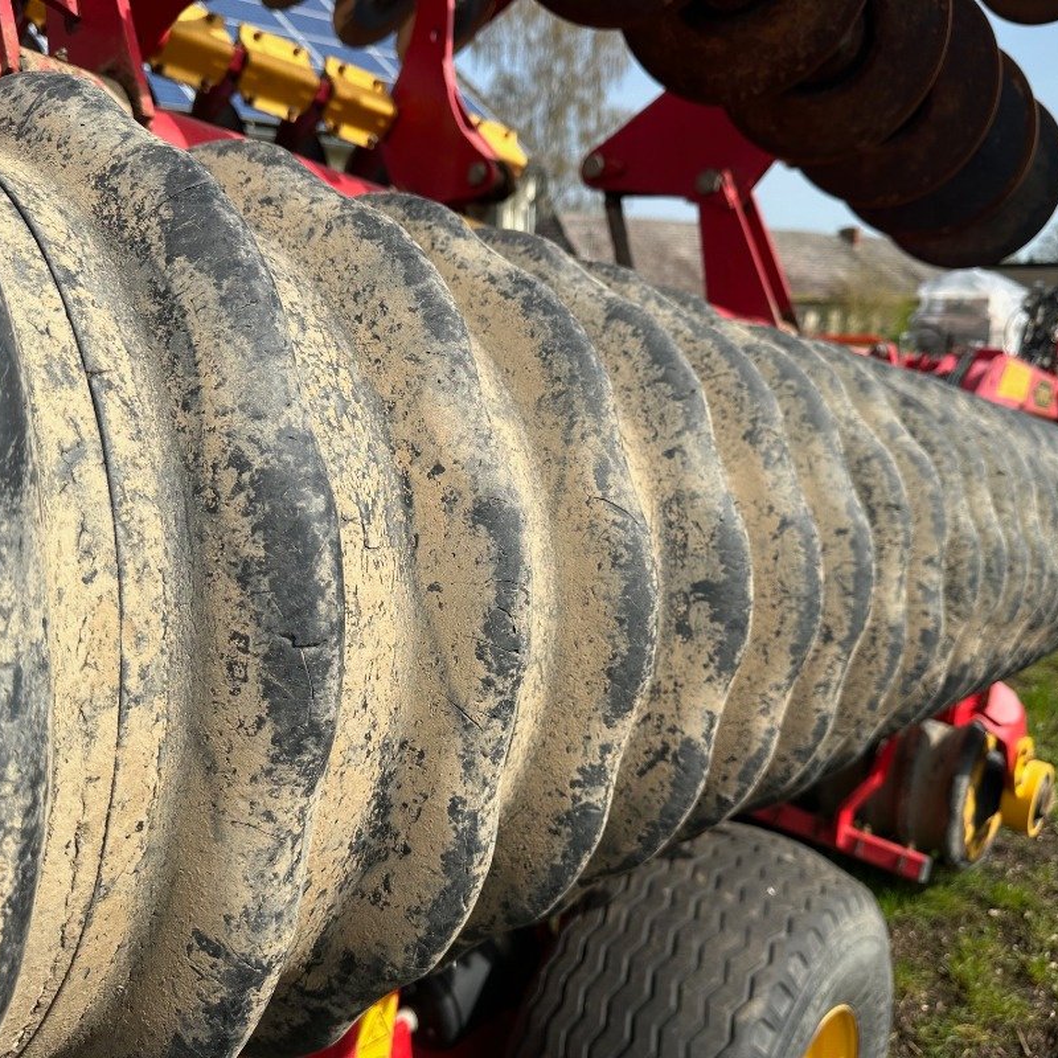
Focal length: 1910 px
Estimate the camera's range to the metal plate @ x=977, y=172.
That's 3.621 m.
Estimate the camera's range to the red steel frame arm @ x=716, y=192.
That's 3.803 m.
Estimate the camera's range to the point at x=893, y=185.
That's 3.531 m.
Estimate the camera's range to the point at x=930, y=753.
That's 3.681 m.
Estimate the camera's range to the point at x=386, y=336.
That's 2.249 m.
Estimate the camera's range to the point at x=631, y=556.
That's 2.324 m.
